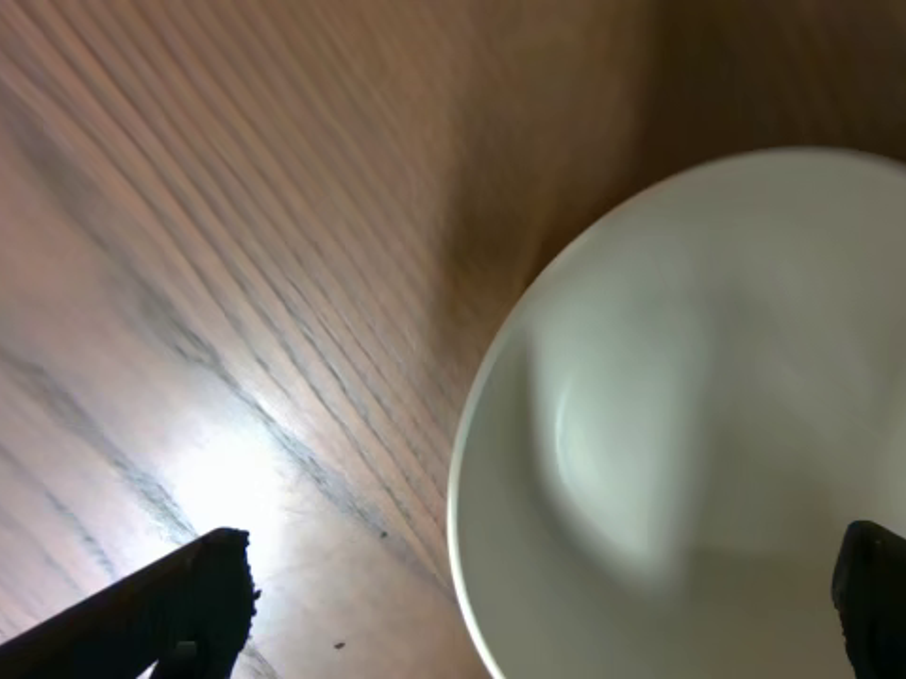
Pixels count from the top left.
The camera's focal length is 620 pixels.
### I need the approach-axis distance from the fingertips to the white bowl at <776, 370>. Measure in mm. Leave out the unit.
116

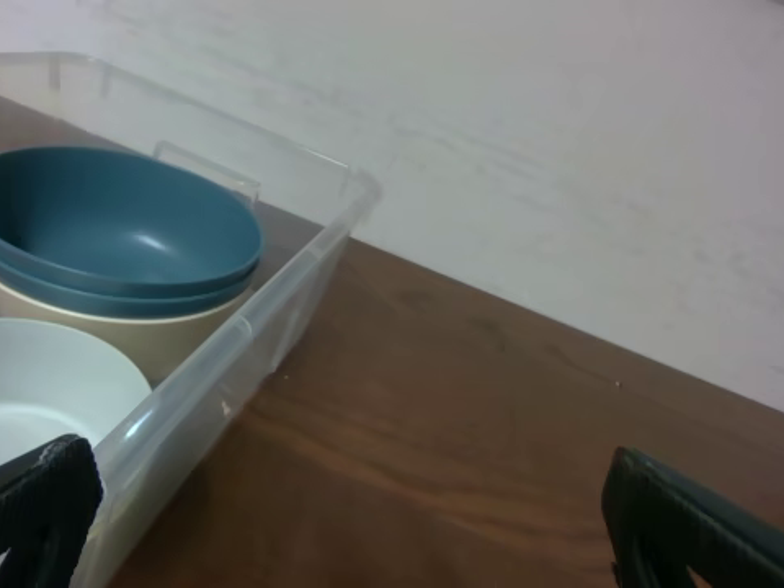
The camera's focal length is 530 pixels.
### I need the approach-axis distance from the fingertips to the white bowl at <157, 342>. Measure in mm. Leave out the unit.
172

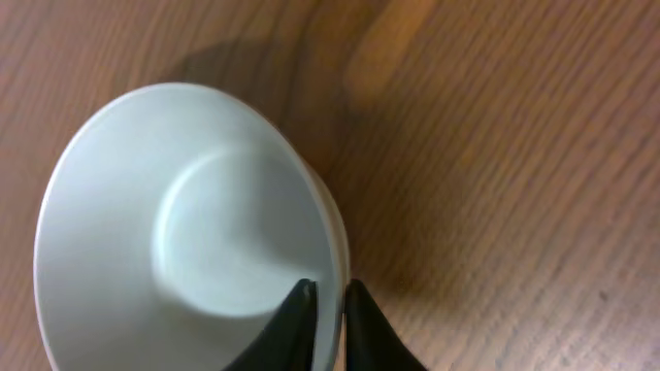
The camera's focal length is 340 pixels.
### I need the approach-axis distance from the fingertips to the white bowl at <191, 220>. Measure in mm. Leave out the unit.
55

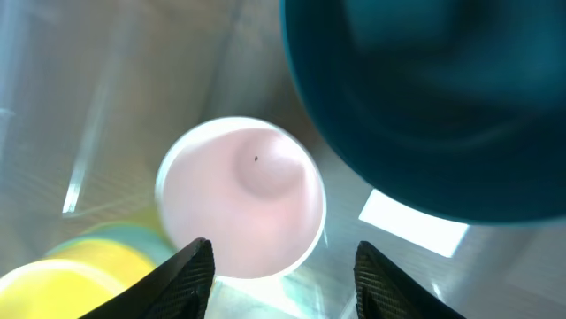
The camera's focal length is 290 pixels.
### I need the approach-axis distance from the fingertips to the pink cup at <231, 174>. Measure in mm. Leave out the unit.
107

